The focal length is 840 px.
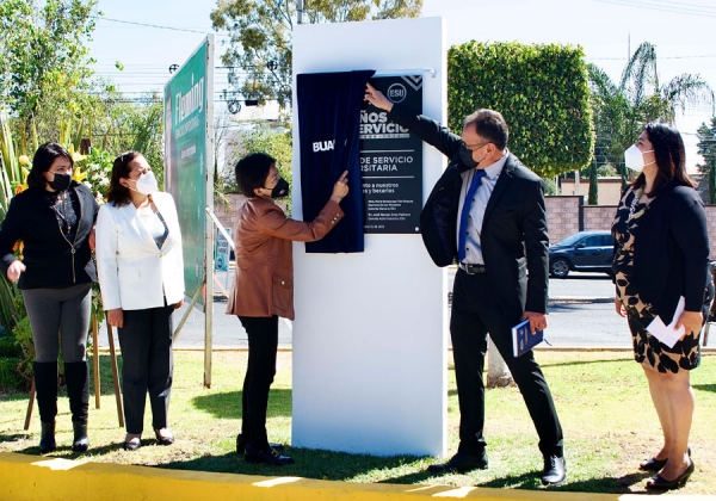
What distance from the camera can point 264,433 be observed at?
199 inches

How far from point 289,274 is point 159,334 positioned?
1.04 m

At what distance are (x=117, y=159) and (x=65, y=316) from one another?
3.52ft

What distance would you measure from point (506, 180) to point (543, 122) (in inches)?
190

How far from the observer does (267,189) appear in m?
5.10

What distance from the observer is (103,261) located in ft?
17.4

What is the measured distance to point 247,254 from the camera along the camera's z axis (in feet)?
16.7

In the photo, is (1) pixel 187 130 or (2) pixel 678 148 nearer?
(2) pixel 678 148

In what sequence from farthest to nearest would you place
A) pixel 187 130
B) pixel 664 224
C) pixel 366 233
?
pixel 187 130 → pixel 366 233 → pixel 664 224

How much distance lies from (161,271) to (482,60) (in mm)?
5617

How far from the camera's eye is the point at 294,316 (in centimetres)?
521

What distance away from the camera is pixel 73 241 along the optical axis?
5.44m

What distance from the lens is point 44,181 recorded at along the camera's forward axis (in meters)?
5.45

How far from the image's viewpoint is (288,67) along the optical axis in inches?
1283

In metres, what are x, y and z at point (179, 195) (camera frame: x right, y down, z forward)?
(-1.92, -0.60, 9.00)

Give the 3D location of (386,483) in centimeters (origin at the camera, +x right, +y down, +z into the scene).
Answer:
(15, 125, 450)

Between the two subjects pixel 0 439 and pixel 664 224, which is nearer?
pixel 664 224

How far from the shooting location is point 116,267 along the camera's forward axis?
535cm

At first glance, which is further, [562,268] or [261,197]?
[562,268]

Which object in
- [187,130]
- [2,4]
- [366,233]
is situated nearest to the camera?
[366,233]

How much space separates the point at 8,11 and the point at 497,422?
1734cm

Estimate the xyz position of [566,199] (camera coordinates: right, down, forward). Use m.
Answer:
(8.68, -2.11, 34.88)

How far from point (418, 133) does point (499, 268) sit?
39.1 inches
